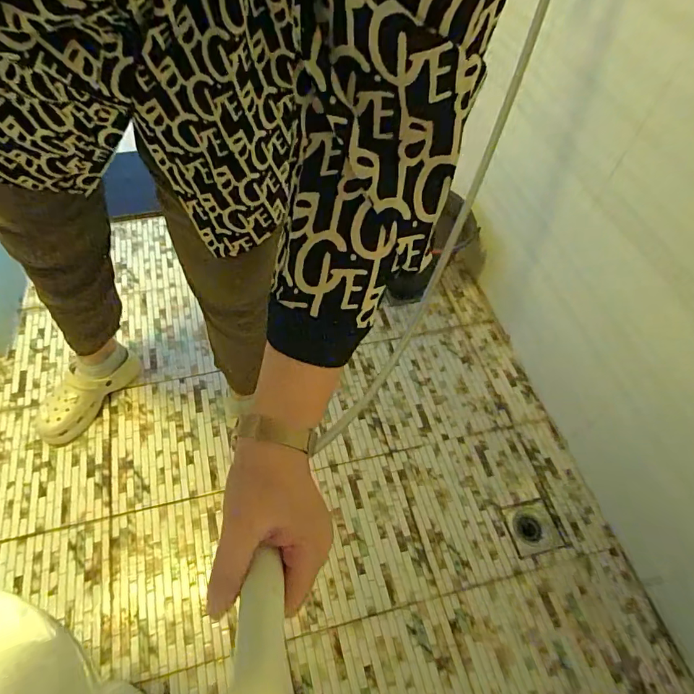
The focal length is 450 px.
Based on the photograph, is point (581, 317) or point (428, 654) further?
point (581, 317)

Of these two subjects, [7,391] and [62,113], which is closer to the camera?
[62,113]

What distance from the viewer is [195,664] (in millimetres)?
738

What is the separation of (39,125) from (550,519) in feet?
3.45

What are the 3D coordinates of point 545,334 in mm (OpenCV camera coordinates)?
(489, -25, 1139)

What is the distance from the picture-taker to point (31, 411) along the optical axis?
0.99 m

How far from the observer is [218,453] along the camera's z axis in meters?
0.96

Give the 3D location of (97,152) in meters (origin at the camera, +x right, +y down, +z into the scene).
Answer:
(-0.269, -0.207, 0.488)

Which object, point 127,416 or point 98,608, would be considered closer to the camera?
point 98,608

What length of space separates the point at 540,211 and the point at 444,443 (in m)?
0.56

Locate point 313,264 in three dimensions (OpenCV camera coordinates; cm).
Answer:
(-2.2, -5.0, 28.4)

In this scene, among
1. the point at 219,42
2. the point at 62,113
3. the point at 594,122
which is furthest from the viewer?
the point at 594,122

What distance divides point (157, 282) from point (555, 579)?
1188 millimetres

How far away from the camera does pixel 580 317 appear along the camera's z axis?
1024 millimetres

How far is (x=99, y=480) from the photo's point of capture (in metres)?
0.91

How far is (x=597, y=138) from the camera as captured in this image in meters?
0.89

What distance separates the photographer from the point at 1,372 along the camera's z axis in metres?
1.04

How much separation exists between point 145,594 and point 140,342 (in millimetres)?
591

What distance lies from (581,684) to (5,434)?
1.26 meters

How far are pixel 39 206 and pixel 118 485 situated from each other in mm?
581

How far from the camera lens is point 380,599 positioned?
822 mm

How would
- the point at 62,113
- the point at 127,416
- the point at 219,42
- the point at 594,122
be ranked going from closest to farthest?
1. the point at 219,42
2. the point at 62,113
3. the point at 594,122
4. the point at 127,416

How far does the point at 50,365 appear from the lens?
3.468ft
